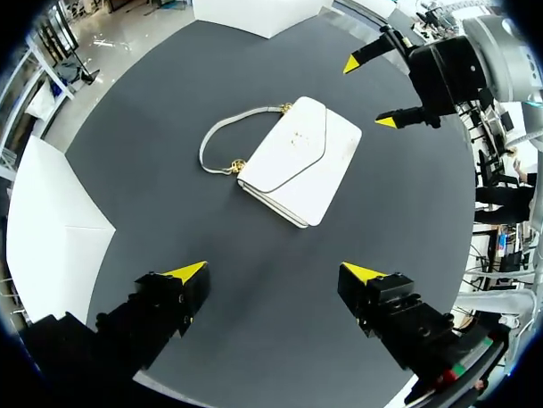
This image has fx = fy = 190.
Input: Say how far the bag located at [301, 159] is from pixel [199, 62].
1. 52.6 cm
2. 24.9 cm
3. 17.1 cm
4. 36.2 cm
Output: 4
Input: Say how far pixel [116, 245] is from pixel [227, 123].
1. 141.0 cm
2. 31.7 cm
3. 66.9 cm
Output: 2
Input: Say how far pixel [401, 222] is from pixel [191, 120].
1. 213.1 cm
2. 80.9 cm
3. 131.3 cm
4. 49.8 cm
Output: 4
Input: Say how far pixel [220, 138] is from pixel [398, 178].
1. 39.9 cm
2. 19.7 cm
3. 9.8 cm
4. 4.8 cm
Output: 1
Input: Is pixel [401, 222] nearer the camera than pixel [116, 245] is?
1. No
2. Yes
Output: 1
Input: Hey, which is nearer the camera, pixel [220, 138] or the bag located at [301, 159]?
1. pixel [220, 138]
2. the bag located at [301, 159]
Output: 2
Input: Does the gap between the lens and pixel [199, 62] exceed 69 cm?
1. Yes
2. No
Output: 2
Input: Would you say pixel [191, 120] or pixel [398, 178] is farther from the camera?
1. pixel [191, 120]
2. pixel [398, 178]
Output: 2
